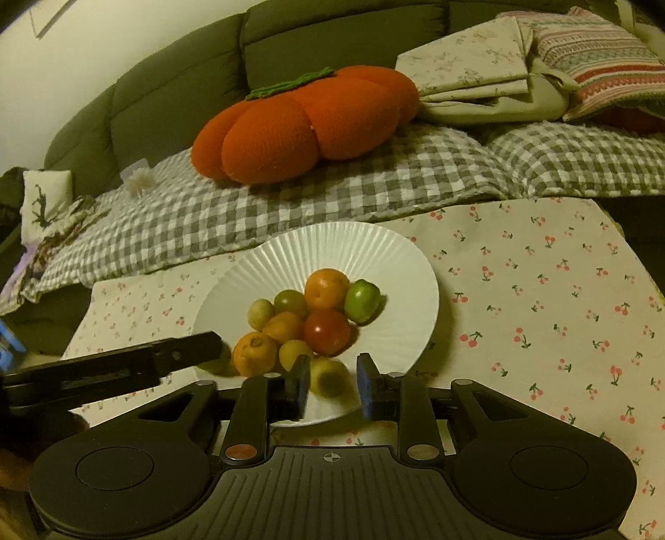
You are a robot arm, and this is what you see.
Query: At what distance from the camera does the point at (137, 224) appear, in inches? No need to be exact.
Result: 18 in
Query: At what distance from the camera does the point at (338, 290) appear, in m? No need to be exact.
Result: 0.26 m
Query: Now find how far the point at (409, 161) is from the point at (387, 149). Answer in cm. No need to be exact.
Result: 4 cm
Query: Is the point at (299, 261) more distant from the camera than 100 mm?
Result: yes
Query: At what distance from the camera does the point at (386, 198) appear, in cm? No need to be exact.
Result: 35 cm
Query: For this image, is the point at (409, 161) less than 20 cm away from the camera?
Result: no
